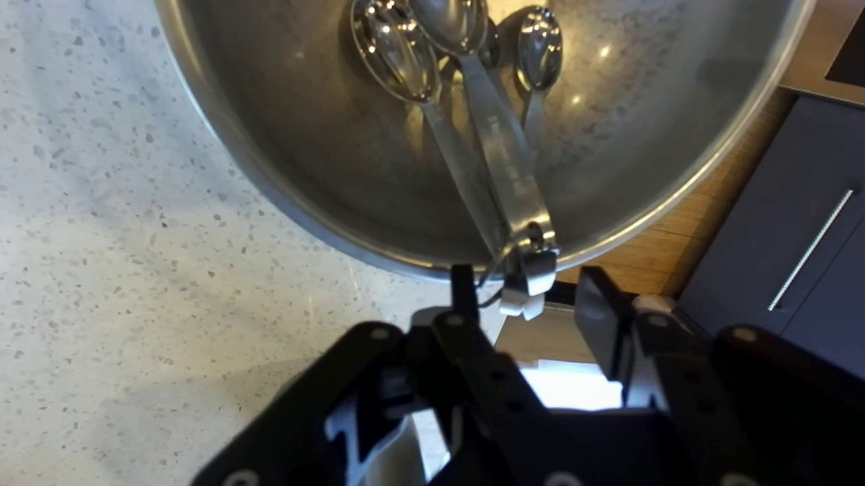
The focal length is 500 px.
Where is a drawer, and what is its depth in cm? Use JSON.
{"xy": [800, 204], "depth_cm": 125.4}
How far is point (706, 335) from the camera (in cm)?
144.7
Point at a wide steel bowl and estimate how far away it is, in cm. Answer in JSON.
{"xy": [677, 61], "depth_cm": 19.3}
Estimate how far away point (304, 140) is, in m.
0.17
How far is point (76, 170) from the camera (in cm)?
19.6
